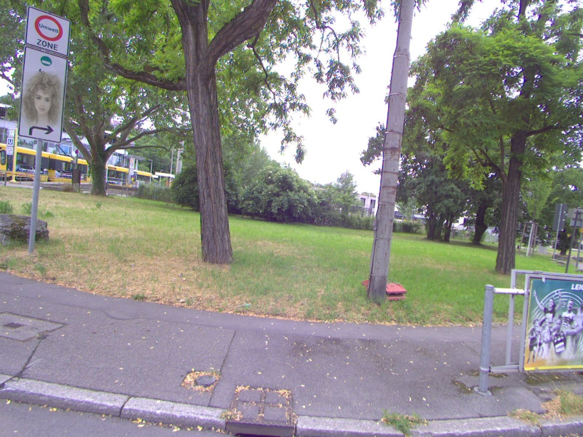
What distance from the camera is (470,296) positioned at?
6.53 metres

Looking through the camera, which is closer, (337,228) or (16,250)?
(16,250)

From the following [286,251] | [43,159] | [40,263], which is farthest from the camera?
[43,159]

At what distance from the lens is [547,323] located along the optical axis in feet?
11.2

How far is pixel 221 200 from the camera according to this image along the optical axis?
7.11 metres

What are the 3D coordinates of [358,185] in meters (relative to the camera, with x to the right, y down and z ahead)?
(13.74, -6.40, 72.66)

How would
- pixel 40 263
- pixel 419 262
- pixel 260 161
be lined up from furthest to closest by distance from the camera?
pixel 260 161
pixel 419 262
pixel 40 263

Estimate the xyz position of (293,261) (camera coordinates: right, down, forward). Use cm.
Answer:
(5, 98, 847)

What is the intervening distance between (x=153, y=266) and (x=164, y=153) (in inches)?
878

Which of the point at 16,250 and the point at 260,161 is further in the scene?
the point at 260,161

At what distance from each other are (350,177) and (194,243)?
63151mm

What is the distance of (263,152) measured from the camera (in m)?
56.5

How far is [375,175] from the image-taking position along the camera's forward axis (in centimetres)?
2917

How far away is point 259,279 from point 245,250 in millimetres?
3247

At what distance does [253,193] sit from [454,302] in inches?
812

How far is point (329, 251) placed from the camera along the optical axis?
11.1 meters

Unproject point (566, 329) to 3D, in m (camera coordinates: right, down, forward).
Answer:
(2.77, 1.08, 3.46)

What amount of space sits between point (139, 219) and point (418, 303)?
11173 mm

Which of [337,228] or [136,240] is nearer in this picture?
[136,240]

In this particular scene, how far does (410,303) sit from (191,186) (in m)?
23.0

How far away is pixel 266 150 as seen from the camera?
199 ft

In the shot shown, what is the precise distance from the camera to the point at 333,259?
968 cm

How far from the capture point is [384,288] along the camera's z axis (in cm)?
556
